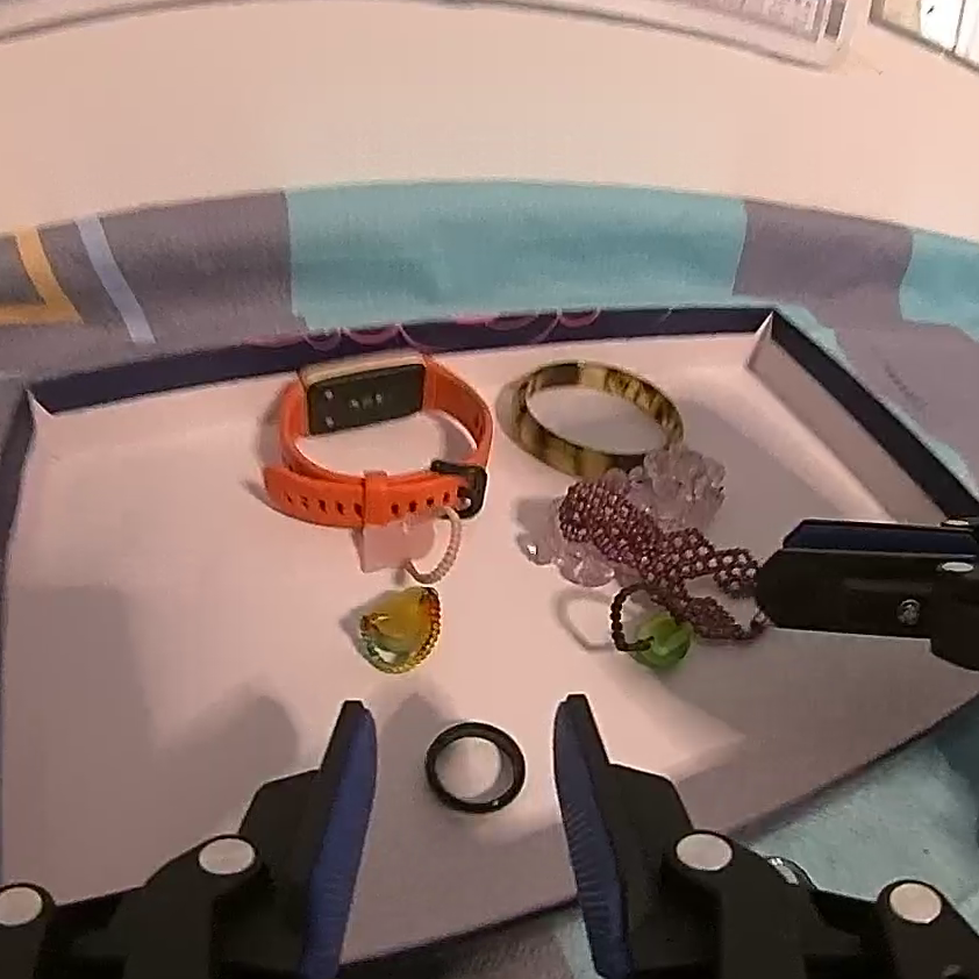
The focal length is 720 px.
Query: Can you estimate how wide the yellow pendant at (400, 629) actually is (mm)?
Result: Around 19 mm
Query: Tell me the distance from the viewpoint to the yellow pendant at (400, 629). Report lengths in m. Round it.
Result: Around 0.17 m
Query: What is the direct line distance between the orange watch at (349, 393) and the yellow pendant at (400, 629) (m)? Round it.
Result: Around 0.09 m
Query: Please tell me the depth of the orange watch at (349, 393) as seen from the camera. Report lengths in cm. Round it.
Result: Around 23 cm
